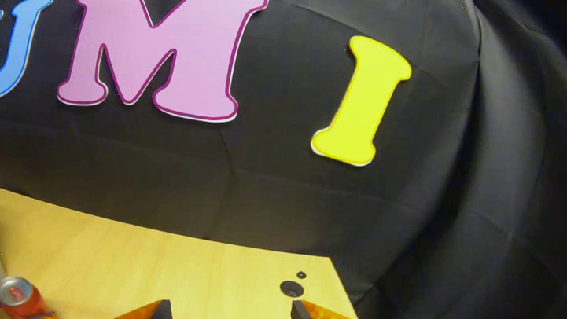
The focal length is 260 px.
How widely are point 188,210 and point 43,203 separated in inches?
15.53

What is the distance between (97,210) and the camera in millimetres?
444

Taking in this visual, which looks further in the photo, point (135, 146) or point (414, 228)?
point (414, 228)

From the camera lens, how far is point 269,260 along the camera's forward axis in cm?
53.9

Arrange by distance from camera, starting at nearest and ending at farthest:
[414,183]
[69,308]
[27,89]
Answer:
[69,308] < [27,89] < [414,183]

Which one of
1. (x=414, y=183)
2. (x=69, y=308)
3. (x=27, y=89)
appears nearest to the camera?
(x=69, y=308)

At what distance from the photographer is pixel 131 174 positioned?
42.3cm

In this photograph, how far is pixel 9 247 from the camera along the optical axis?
23.6cm

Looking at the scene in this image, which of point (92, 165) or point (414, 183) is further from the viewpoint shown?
point (414, 183)

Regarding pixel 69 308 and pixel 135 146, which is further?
pixel 135 146

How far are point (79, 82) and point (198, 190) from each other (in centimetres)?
33.7

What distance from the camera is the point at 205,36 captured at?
0.35 metres

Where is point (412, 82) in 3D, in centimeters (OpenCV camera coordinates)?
(27.6, -18.8, 45.7)

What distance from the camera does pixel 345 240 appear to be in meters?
0.59

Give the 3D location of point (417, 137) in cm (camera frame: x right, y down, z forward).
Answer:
(30.3, -6.8, 50.7)

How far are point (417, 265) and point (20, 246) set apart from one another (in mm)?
963

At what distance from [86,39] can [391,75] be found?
0.56m

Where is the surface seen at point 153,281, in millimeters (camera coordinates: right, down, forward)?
(-223, 244, 353)

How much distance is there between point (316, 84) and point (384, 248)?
52.0cm

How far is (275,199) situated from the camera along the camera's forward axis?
50.5 cm

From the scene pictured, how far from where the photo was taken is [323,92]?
0.43 m

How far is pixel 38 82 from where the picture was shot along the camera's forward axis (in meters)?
0.29
